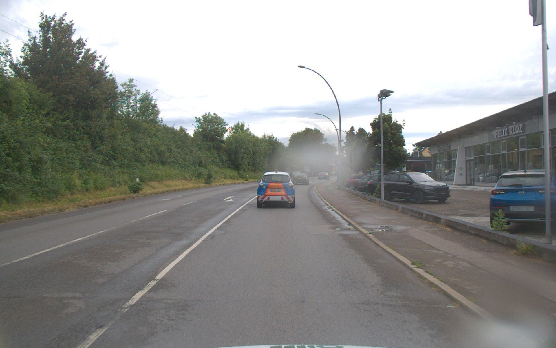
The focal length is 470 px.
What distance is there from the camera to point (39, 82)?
2661 centimetres

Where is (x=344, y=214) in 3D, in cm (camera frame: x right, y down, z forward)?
(216, 145, 1644)

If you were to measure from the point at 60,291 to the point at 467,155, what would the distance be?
44460mm

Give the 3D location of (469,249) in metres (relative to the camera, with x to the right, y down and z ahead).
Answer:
(3.50, 1.39, 8.75)

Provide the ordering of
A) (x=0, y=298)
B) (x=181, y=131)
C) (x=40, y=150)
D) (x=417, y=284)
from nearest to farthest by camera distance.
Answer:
(x=0, y=298), (x=417, y=284), (x=40, y=150), (x=181, y=131)

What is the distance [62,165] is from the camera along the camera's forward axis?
923 inches

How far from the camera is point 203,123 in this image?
65.4 metres

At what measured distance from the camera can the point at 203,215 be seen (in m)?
16.1

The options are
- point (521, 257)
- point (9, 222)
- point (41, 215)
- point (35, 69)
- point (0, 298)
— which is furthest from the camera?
point (35, 69)

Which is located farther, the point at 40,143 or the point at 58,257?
the point at 40,143

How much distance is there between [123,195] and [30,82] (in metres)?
7.78

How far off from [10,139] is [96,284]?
15.4 meters

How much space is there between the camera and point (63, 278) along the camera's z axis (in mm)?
6656

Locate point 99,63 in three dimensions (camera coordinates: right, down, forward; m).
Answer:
(-11.55, -6.44, 29.44)

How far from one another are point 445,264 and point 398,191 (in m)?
18.4

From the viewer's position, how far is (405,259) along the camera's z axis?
8.16m

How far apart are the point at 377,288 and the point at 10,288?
15.6 feet

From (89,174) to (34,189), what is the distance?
5993 mm

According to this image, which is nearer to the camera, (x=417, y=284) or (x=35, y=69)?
(x=417, y=284)

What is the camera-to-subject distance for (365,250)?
923 centimetres

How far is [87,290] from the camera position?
5961 mm

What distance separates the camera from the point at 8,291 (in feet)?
19.2

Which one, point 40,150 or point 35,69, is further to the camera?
point 35,69
